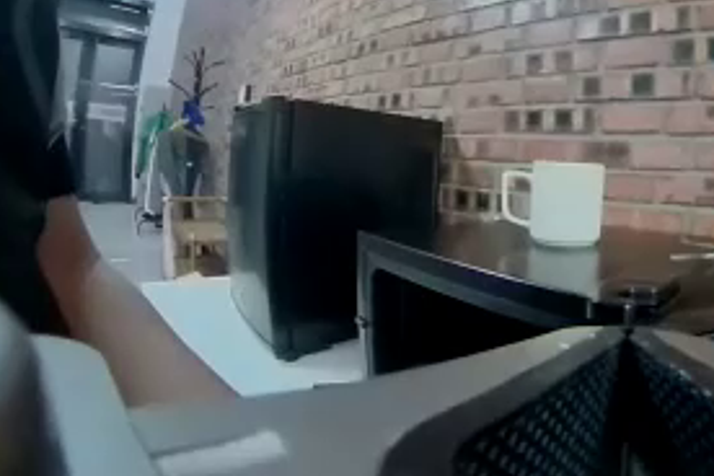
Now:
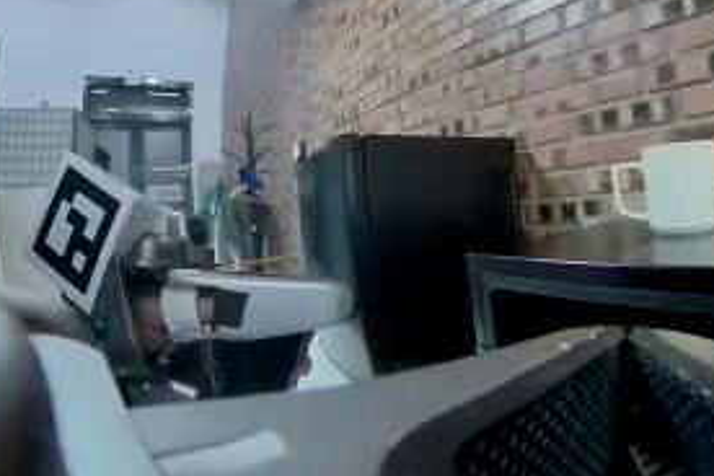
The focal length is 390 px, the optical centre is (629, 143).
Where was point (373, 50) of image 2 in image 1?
[331, 7]
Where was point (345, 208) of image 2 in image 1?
[268, 165]
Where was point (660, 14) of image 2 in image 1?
[598, 28]
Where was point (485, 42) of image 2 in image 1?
[434, 22]
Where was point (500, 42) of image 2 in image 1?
[448, 25]
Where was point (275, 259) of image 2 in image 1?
[205, 199]
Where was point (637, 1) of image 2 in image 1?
[579, 11]
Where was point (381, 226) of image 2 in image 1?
[298, 189]
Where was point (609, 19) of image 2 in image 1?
[550, 23]
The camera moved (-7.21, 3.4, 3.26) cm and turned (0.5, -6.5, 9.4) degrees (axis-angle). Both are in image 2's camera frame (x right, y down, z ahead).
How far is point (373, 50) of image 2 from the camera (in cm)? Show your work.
Match in image 1: (331, 7)
Lens distortion: too large to triangulate
Depth by eye ≈ 135.7 cm
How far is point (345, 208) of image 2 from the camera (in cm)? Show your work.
Match in image 1: (268, 165)
Lens distortion: too large to triangulate
Depth by eye ≈ 57.4 cm
